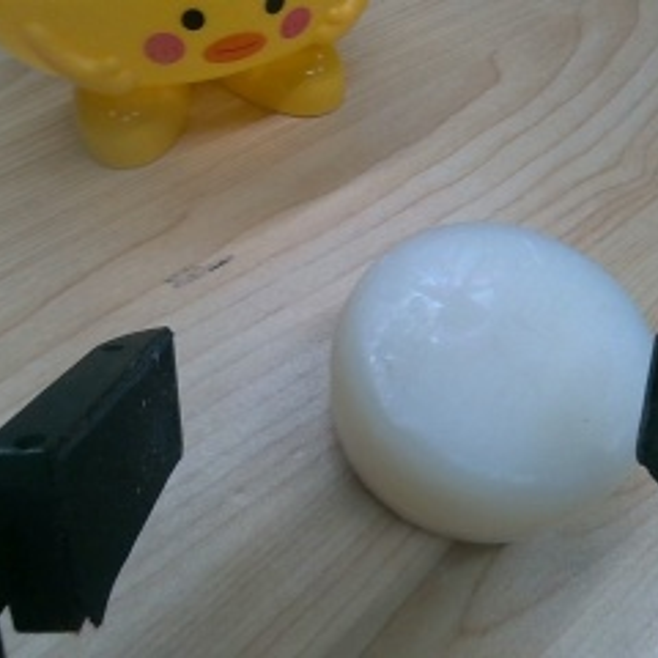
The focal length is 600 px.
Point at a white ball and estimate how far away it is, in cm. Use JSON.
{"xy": [489, 360], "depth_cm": 11.2}
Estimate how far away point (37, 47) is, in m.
0.142
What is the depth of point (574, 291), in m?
0.121
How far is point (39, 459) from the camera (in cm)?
6.1
